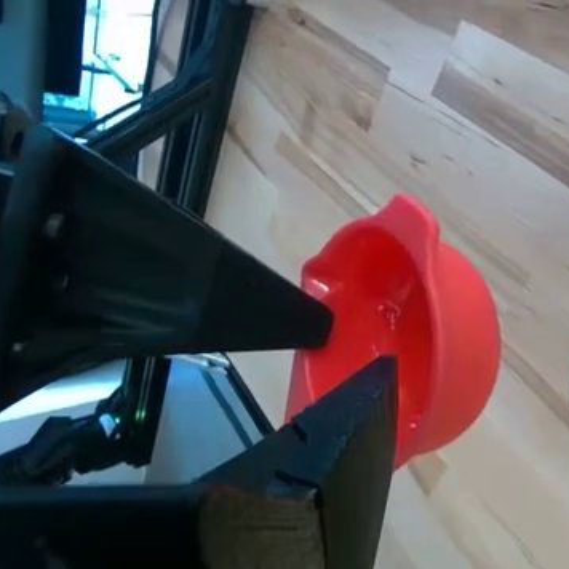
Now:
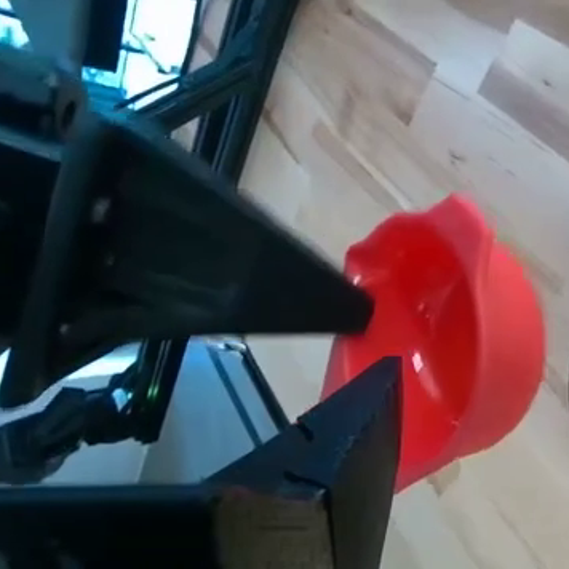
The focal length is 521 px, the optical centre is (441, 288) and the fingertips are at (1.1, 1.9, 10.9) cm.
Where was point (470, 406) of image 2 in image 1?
[429, 403]
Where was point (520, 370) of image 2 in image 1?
[476, 364]
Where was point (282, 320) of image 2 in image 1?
[243, 335]
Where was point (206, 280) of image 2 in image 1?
[163, 296]
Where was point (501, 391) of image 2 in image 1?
[458, 387]
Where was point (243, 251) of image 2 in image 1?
[198, 266]
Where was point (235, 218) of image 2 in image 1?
[188, 230]
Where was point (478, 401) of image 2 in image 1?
[436, 398]
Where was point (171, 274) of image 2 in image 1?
[127, 290]
